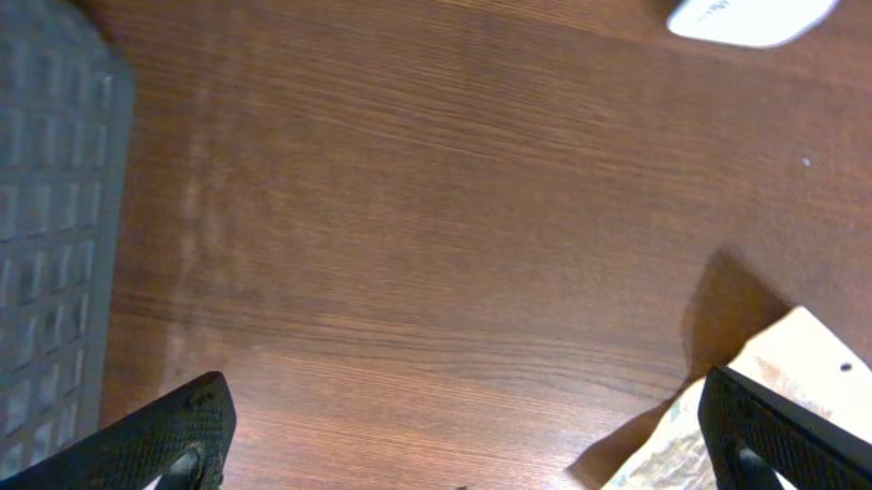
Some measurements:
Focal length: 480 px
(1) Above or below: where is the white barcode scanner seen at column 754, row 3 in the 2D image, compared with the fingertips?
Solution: The white barcode scanner seen at column 754, row 3 appears above the fingertips in the 2D image.
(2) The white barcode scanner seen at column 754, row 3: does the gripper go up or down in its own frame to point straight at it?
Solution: Move up.
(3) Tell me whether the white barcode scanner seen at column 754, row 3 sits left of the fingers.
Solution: Nope.
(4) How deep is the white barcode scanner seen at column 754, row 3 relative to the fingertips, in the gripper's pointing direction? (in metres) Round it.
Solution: Around 0.26 metres forward.
